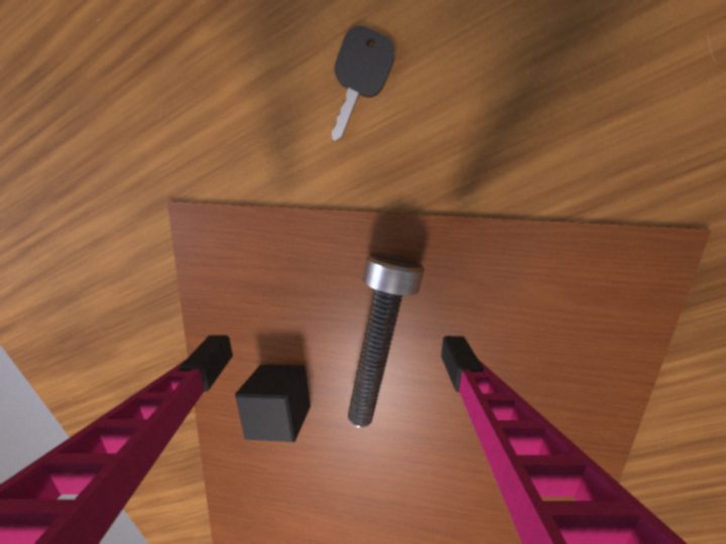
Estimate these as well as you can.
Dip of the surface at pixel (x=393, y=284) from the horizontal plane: 4°
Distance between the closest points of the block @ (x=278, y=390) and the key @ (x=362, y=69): 5.4 inches
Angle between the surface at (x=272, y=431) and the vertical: 90°
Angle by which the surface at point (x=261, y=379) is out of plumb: 0°
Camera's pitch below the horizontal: 74°
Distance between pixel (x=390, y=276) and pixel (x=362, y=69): 4.0 inches
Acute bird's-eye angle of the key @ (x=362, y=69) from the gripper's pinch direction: 65°
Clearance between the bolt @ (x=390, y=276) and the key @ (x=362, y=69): 2.5 inches
